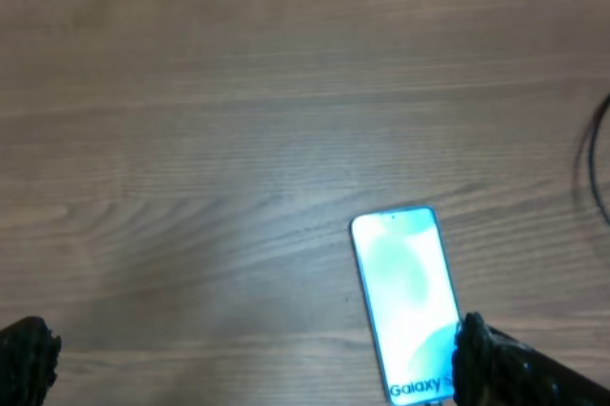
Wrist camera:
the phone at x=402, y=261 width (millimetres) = 75
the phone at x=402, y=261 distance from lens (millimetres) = 364
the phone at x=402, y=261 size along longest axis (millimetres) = 160
